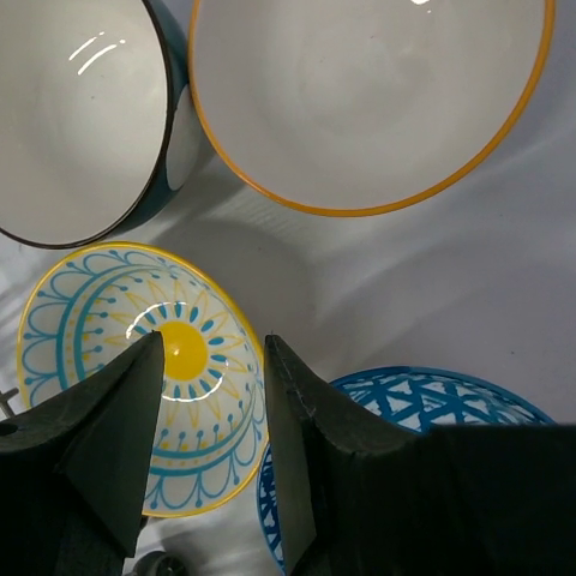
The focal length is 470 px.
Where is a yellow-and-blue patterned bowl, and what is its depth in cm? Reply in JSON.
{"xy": [93, 325], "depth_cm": 23.8}
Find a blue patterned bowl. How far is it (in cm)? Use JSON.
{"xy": [435, 402], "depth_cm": 19.8}
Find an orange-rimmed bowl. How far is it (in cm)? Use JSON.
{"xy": [363, 97], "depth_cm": 19.3}
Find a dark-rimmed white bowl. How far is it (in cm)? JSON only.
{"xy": [52, 114], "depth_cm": 23.1}
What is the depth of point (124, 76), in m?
0.22
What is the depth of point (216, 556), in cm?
26.4
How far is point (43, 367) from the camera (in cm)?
22.4
